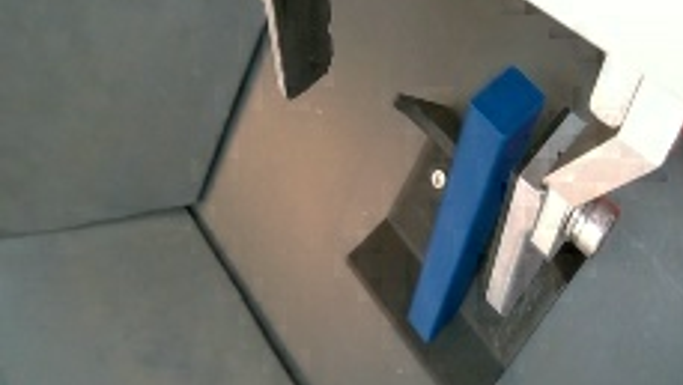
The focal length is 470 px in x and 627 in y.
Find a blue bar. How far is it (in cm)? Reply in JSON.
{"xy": [493, 138], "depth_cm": 19.6}
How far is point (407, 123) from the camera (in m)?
0.345
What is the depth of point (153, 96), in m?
0.419
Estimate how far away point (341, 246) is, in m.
0.387
